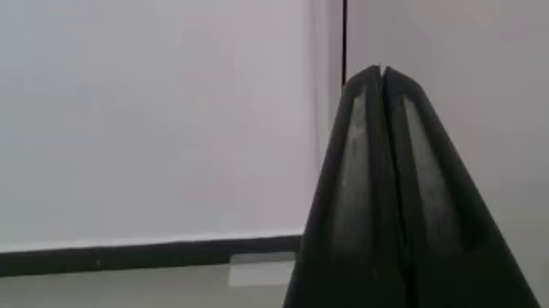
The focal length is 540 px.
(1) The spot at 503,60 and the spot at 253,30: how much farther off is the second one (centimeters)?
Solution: 29.9 centimetres
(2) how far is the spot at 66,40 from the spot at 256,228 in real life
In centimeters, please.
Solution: 42.6 centimetres
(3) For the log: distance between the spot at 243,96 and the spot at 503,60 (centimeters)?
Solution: 41.7 centimetres
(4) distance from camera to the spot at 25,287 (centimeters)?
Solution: 96.9 centimetres
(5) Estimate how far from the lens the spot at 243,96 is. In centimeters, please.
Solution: 70.7 centimetres
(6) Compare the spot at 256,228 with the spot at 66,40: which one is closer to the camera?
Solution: The spot at 66,40
